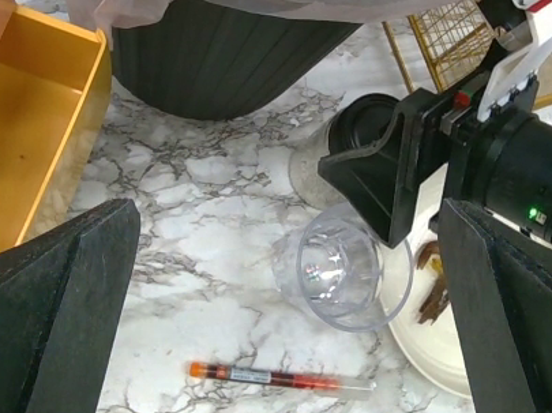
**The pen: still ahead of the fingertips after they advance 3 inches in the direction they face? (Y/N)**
N

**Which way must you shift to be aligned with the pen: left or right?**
Right

